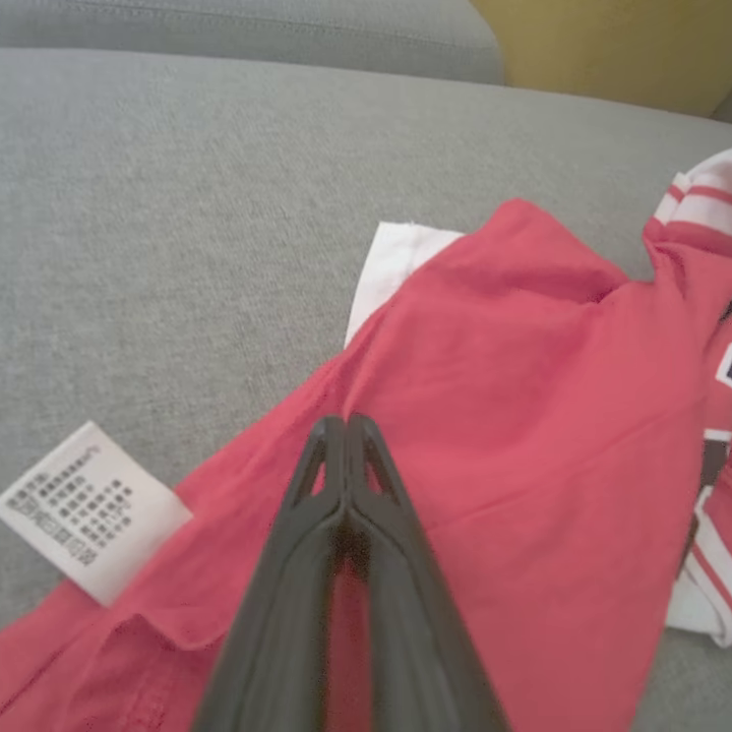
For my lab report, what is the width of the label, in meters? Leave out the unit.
0.031
